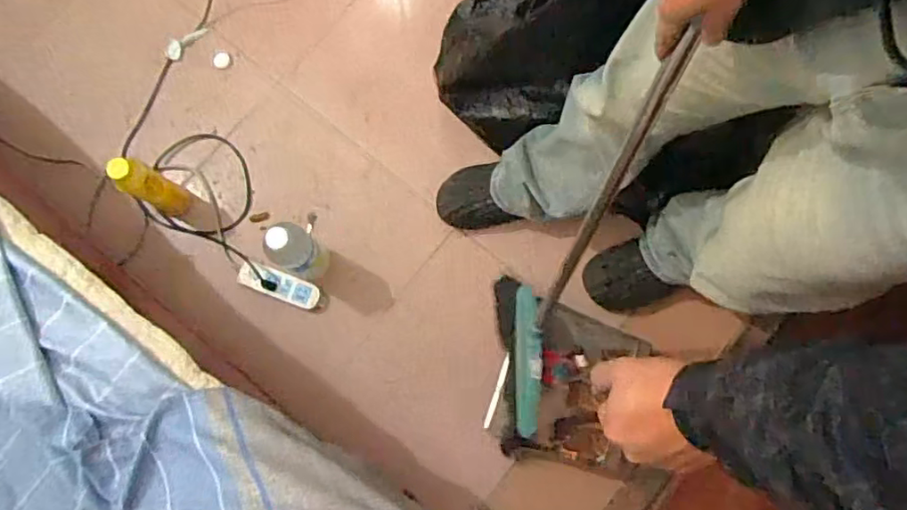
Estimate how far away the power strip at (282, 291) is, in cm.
119.8
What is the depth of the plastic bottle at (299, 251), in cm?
111.9
